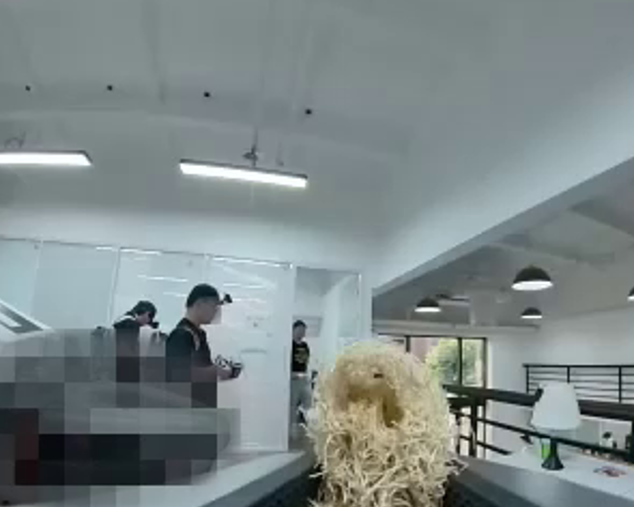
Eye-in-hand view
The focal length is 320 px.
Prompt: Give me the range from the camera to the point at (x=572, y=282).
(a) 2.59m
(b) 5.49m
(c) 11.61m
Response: (b) 5.49m

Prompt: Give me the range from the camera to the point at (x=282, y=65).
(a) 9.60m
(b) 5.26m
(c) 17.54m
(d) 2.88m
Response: (d) 2.88m

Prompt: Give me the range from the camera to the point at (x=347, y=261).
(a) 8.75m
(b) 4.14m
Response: (b) 4.14m

